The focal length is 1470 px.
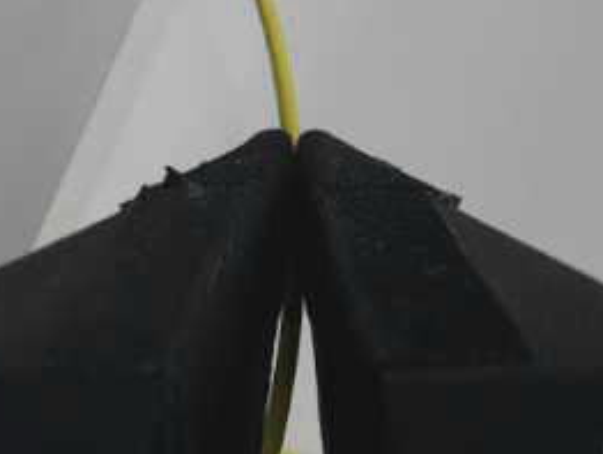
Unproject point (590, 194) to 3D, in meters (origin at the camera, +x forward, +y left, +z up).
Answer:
(0.216, -0.042, 0.005)

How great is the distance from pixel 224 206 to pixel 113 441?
0.172 feet

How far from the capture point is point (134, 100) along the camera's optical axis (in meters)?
0.20

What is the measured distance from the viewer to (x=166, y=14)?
0.657ft

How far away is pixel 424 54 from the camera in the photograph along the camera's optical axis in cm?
20.8

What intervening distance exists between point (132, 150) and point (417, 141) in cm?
4.1

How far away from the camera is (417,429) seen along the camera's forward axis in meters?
0.07

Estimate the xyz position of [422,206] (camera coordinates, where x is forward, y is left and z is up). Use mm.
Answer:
(124, -10, 2)

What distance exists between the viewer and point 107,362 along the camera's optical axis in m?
0.08

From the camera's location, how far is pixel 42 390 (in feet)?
0.24

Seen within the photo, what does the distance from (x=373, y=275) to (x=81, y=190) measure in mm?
105

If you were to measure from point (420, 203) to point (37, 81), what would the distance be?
2.90 inches

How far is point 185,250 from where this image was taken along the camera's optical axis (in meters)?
0.10

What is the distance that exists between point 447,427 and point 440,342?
0.043 feet

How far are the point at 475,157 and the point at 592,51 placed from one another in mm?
23

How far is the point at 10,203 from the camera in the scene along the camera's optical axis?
0.603 ft

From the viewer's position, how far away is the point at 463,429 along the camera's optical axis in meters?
0.07

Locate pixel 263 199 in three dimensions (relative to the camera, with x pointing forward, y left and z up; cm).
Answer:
(13.7, 0.4, 0.3)
